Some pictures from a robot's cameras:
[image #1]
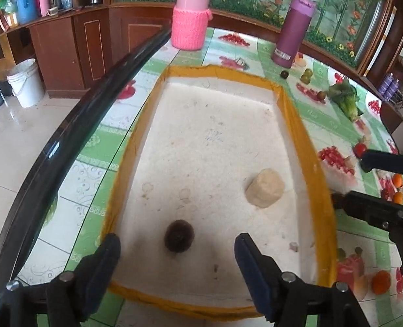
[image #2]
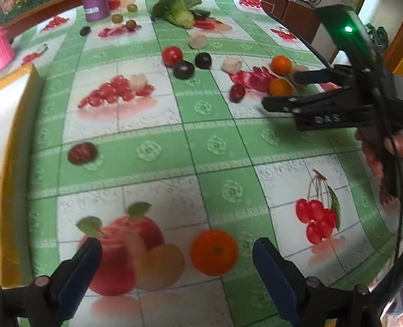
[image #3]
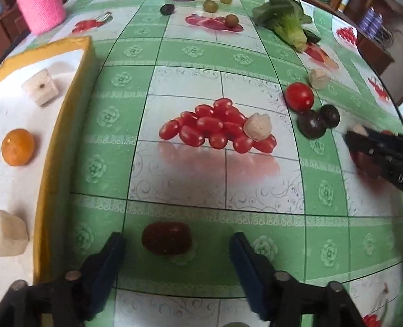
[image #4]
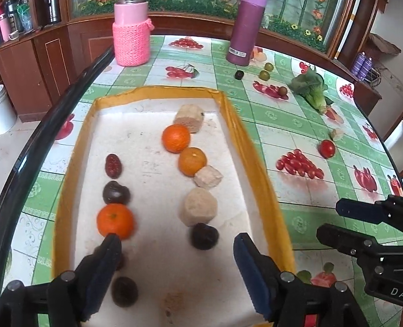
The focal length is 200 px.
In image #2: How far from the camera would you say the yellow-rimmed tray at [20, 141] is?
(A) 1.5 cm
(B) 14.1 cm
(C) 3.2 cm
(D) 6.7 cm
B
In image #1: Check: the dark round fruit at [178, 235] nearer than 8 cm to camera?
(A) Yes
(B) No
B
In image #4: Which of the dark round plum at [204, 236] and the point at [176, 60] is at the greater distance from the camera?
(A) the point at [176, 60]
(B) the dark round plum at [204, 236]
A
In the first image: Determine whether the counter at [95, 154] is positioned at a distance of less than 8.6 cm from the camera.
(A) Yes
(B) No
B
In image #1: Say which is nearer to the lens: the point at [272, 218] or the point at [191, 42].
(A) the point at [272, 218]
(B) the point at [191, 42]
A
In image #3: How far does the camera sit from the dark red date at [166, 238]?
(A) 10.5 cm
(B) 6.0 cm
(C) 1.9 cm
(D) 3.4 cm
A
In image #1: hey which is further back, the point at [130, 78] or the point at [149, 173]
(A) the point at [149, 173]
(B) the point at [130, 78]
B
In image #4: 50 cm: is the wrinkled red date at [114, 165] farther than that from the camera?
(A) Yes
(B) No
B
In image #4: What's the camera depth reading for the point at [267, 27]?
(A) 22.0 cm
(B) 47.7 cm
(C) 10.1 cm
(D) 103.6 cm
D
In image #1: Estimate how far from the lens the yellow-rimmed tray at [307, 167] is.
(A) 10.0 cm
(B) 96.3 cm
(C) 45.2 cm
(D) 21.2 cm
D
